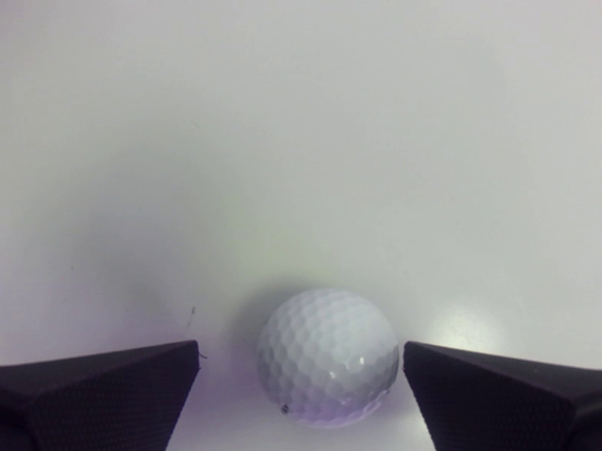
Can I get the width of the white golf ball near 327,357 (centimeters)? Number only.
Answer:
4
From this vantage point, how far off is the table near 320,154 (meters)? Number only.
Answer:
0.14
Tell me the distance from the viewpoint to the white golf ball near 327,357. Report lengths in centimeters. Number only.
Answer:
9
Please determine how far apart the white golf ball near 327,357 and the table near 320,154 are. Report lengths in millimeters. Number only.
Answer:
84
